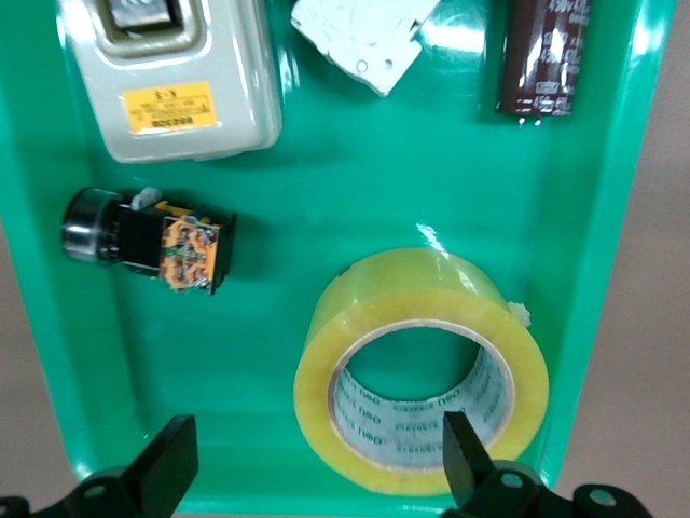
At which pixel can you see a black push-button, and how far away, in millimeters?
(140, 237), 179 millimeters

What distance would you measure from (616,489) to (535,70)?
14.3 cm

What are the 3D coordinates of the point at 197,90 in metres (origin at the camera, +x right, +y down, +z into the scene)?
(-0.050, -0.057, 0.137)

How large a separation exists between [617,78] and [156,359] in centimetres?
25.5

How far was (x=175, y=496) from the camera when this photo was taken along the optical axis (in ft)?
0.43

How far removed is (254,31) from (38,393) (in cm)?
24.2

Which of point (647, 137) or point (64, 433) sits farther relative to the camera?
point (64, 433)

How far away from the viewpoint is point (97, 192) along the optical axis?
7.10 inches

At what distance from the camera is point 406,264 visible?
190mm

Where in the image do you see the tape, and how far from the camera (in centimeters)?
[415,291], 16.7 centimeters

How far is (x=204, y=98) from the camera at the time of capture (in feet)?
0.45

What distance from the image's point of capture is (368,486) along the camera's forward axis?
7.90 inches

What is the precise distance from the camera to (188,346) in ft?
0.75

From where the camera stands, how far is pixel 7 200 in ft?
0.57

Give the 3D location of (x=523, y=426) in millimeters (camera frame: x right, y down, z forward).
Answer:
(78, 73, 186)

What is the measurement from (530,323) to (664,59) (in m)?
0.13

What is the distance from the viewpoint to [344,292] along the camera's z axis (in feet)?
0.61

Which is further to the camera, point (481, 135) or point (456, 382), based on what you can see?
point (456, 382)

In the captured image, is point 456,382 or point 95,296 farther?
point 456,382
